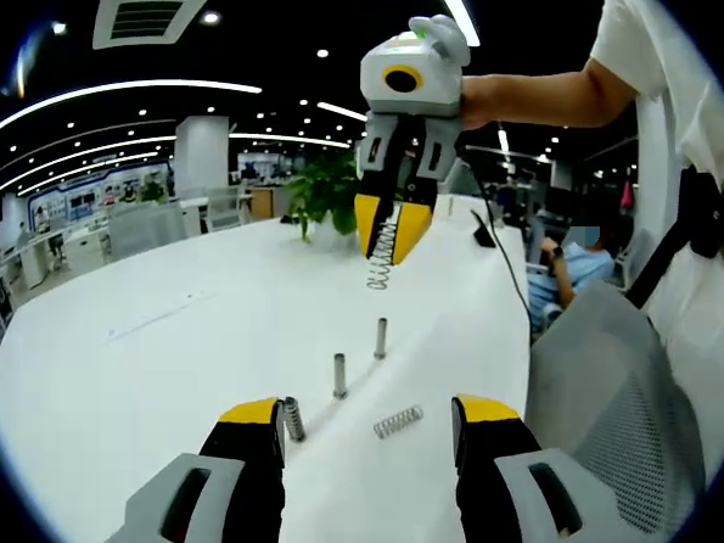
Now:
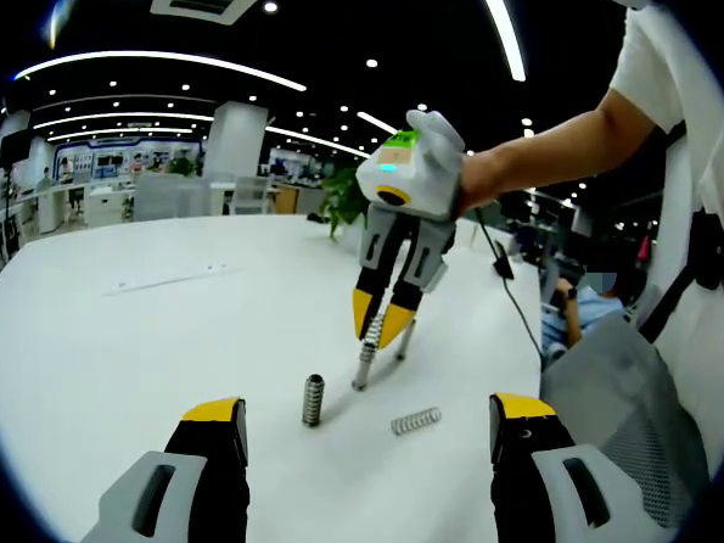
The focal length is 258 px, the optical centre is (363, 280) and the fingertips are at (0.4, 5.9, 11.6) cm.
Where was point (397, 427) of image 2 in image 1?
[380, 430]
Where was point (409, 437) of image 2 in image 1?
[393, 438]
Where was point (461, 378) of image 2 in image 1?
[445, 367]
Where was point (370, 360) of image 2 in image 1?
[344, 371]
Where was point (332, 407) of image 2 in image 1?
[316, 419]
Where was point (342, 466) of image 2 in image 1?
[330, 476]
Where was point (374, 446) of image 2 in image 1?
[358, 452]
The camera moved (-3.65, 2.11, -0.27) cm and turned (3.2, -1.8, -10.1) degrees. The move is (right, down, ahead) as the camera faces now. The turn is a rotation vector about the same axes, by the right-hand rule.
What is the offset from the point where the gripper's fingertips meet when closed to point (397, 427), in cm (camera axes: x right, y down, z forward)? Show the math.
Match in image 1: (380, 430)
Lens distortion: too large to triangulate
Depth by eye ≈ 21.4 cm
Right of the camera ≈ 3.2 cm
Down from the camera ≈ 13.9 cm
Offset = (right, down, depth) − fingertips = (3.2, 13.9, 21.4) − (0.4, 5.9, 11.6) = (2.8, 8.0, 9.8) cm
Is that point where the fingertips would close? no
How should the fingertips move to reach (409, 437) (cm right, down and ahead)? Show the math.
Match in image 1: (393, 438)
Lens distortion: too large to triangulate
Depth by eye ≈ 21.2 cm
Right of the camera ≈ 4.4 cm
Down from the camera ≈ 15.0 cm
Offset = (right, down, depth) − fingertips = (4.4, 15.0, 21.2) − (0.4, 5.9, 11.6) = (4.0, 9.1, 9.6) cm
Is that point where the fingertips would close? no
